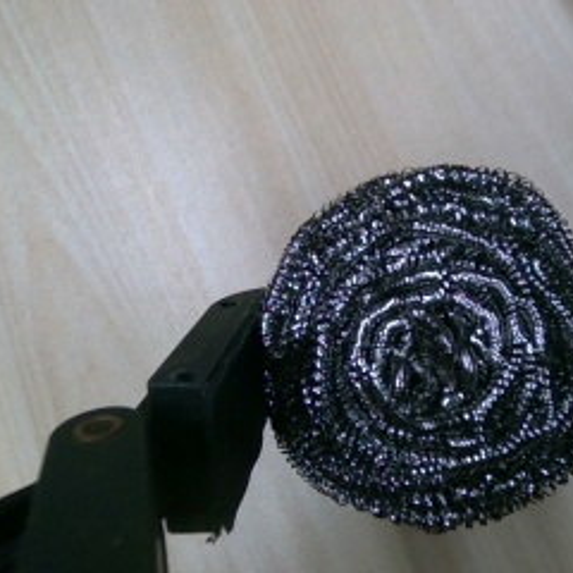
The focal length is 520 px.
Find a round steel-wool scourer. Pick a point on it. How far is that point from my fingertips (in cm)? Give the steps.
Where the fingertips would meet: at (407, 316), depth ≈ 11.2 cm
Round steel-wool scourer: at (435, 330), depth ≈ 7.0 cm
Forward = object depth − fingertip depth = 7.0 − 11.2 = -4.2 cm
Right of the fingertips ≈ 0.0 cm
Down from the fingertips ≈ -0.1 cm
Straight-line distance = √(forward² + right² + down²) = √((-4.2)² + 0.0² + (-0.1)²) = 4.2 cm
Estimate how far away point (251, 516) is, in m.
0.131
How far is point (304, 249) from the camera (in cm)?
7.4
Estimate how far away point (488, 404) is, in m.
0.069
